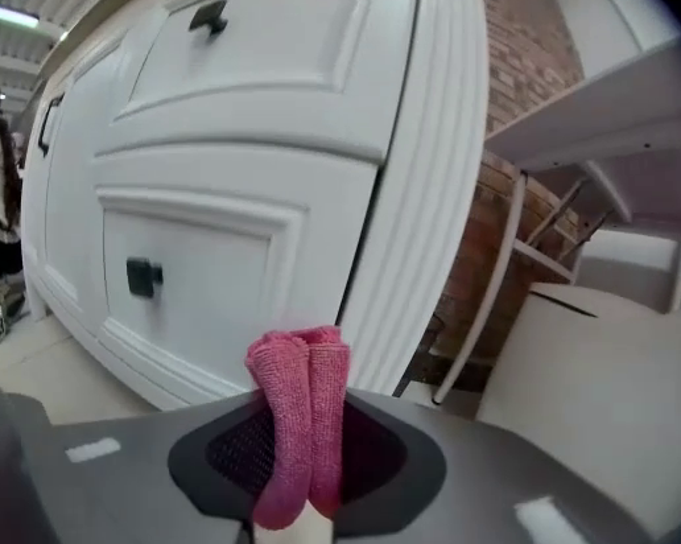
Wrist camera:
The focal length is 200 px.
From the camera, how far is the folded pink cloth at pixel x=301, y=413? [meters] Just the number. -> 0.072
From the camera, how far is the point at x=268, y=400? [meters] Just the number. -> 0.074
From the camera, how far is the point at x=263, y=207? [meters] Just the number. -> 0.109
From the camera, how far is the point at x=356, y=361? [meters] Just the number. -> 0.119
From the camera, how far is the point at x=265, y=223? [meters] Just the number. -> 0.111
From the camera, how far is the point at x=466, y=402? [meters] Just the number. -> 0.636
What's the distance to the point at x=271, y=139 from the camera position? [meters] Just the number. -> 0.103
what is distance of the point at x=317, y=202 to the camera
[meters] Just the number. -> 0.107
